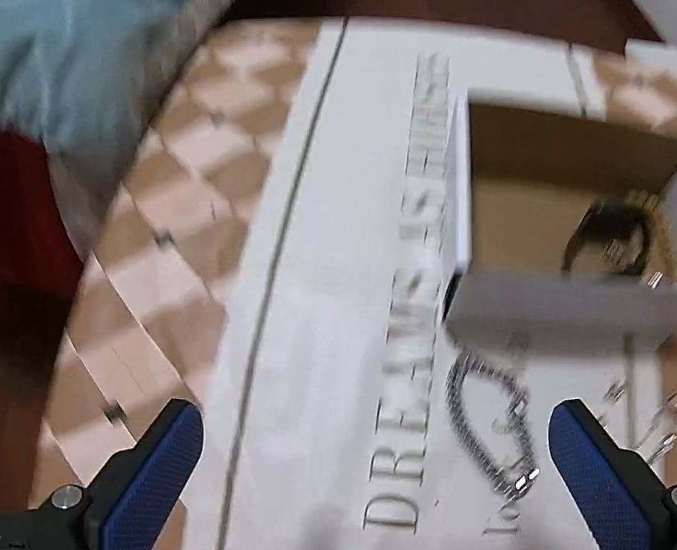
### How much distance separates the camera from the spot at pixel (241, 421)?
It's roughly 23.6 centimeters from the lens.

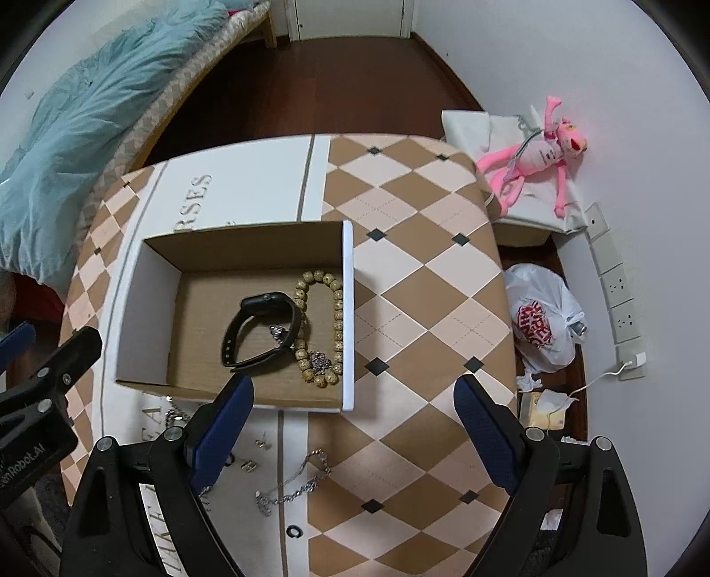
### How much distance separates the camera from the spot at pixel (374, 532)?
It's roughly 16.9 centimeters from the lens.

